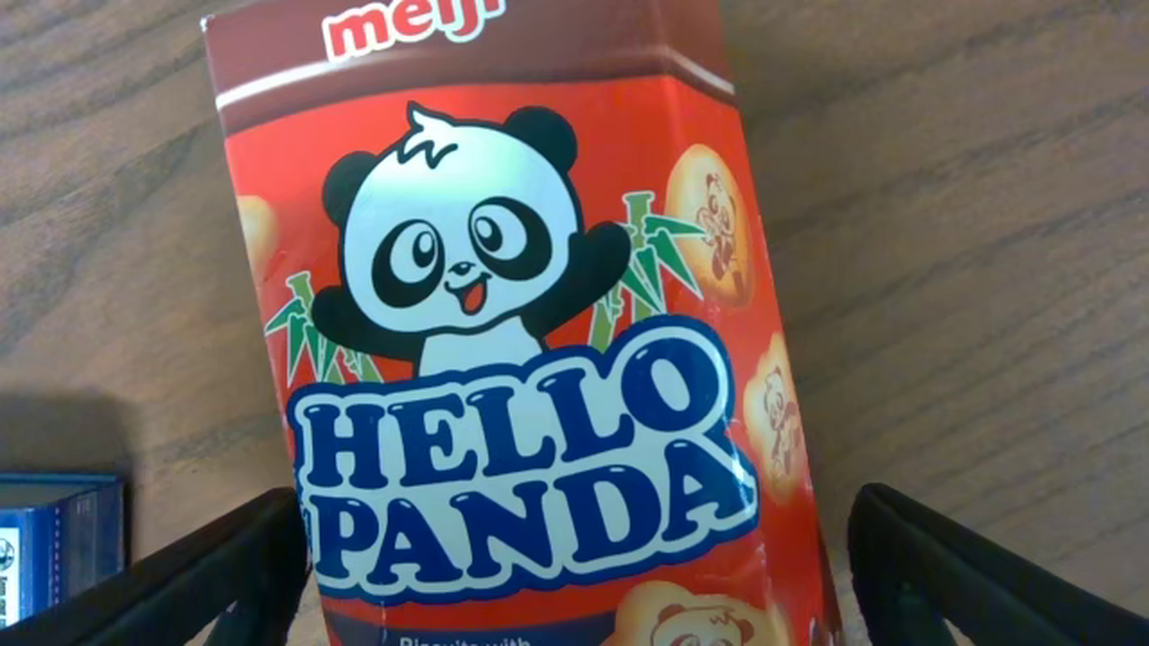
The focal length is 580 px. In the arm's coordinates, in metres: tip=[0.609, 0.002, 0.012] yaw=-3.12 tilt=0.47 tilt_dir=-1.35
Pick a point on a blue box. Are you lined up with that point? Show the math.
Blue box: pixel (61, 510)
Where the gripper would land: (567, 534)
Offset right in the image ≈ -0.093 m
Offset up in the image ≈ 0.001 m
Image right, in the arm's axes = (cos(yaw), sin(yaw)) = (cos(-3.12), sin(-3.12)) = (-1.000, -0.022)
Image up, in the arm's axes = (-sin(yaw), cos(yaw)) = (0.022, -1.000)
Move = offset right · image right + offset up · image up = -0.093 · (-1.000, -0.022) + 0.001 · (0.022, -1.000) = (0.093, 0.001) m
Goal = tip + move = (0.609, 0.002) + (0.093, 0.001) = (0.702, 0.003) m
Length of the move = √(0.093² + 0.001²) = 0.093 m
Lined up (within 0.02 m)? 0.093 ≥ 0.02, so no
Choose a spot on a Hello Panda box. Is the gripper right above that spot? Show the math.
Hello Panda box: pixel (499, 209)
Where the gripper would land: (567, 534)
Offset right in the image ≈ -0.006 m
Offset up in the image ≈ 0.048 m
Image right, in the arm's axes = (cos(yaw), sin(yaw)) = (cos(-3.12), sin(-3.12)) = (-1.000, -0.022)
Image up, in the arm's axes = (-sin(yaw), cos(yaw)) = (0.022, -1.000)
Move = offset right · image right + offset up · image up = -0.006 · (-1.000, -0.022) + 0.048 · (0.022, -1.000) = (0.007, -0.048) m
Goal = tip + move = (0.609, 0.002) + (0.007, -0.048) = (0.616, -0.046) m
Length of the move = √(0.007² + (-0.048)²) = 0.049 m
Lined up (within 0.02 m)? 0.049 ≥ 0.02, so no
